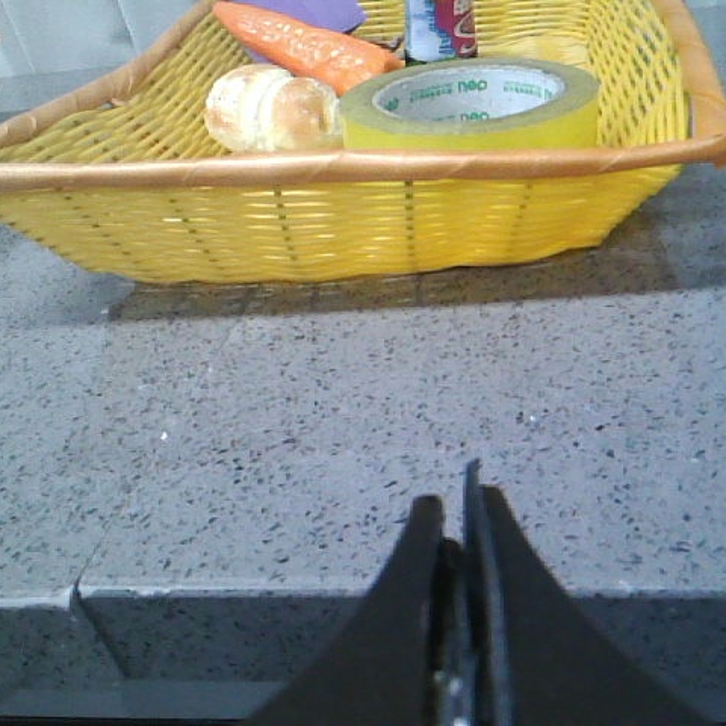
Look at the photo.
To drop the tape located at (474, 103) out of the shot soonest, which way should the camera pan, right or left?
Left
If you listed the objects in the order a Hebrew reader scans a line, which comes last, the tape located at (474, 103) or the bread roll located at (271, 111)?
The bread roll
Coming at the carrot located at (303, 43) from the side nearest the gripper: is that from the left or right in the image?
Right
